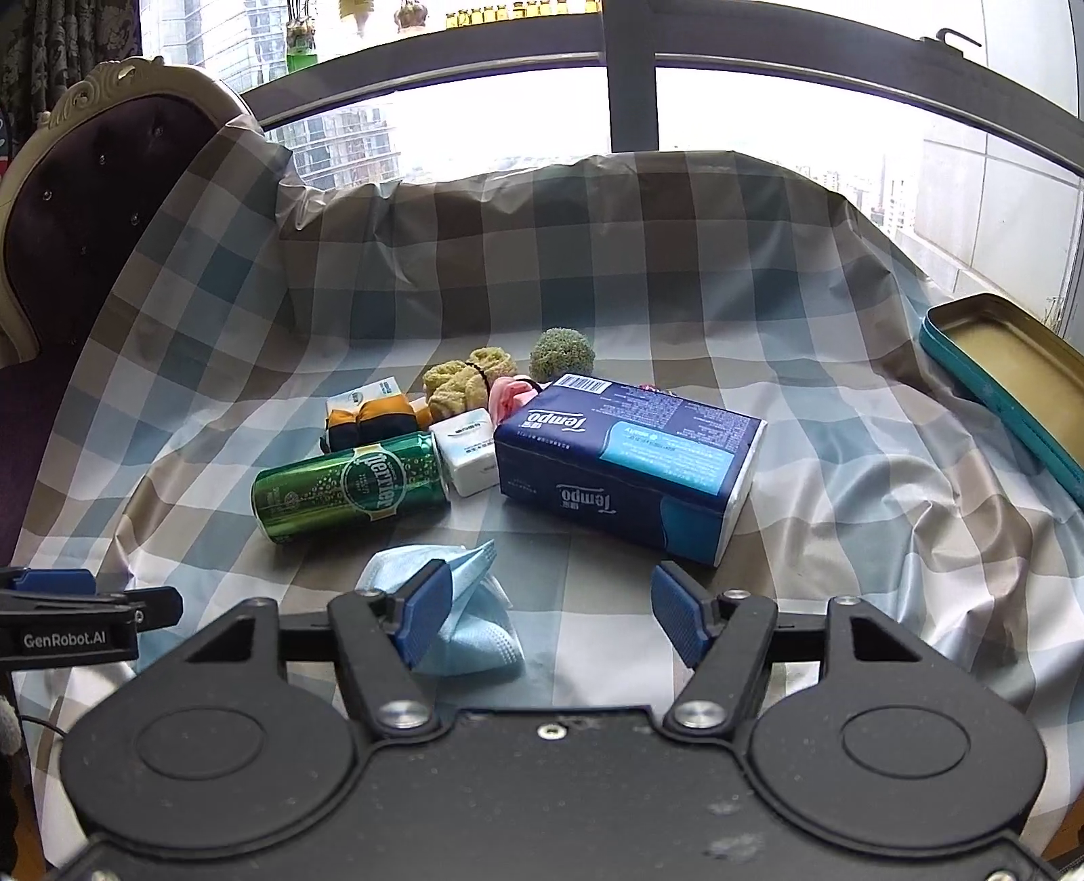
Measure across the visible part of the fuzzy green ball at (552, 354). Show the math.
Actual span ≈ 6.1 cm
Edges: (529, 359), (593, 348)
Apparent span = √((593 - 529)² + (359 - 348)²) = 65 px
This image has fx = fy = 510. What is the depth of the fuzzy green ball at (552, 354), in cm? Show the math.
Distance from the camera = focal length · actual span / apparent span = 510 · 6.1 / 65 = 47.9 cm
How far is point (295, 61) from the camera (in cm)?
59.8
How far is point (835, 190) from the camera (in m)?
0.533
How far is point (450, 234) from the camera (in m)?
0.576
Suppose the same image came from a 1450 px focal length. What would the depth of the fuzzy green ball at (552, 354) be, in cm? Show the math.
Distance from the camera = focal length · actual span / apparent span = 1450 · 6.1 / 65 = 136.1 cm
